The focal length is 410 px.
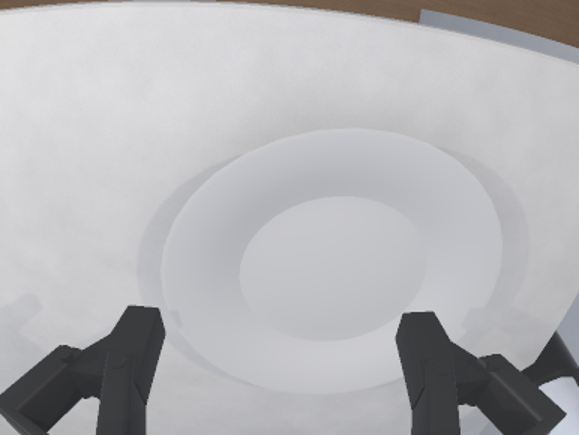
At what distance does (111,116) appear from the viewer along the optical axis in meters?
0.18

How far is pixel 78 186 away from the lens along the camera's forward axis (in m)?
0.20

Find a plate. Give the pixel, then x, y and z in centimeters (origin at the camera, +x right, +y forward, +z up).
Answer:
[329,258], at (2.2, 22.2, -2.3)

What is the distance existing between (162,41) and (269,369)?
0.21m

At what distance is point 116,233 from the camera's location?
21.6 centimetres

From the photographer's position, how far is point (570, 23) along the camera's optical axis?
3.140 feet

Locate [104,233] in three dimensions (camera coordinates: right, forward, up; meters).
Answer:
(-0.105, 0.216, -0.010)

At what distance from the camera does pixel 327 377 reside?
0.26 metres

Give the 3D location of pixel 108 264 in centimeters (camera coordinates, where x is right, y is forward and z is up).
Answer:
(-10.9, 22.8, -3.0)

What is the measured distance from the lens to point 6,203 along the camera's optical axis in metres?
0.20

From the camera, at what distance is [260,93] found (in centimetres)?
17.7

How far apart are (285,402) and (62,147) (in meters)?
0.25

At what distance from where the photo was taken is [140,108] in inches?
7.03
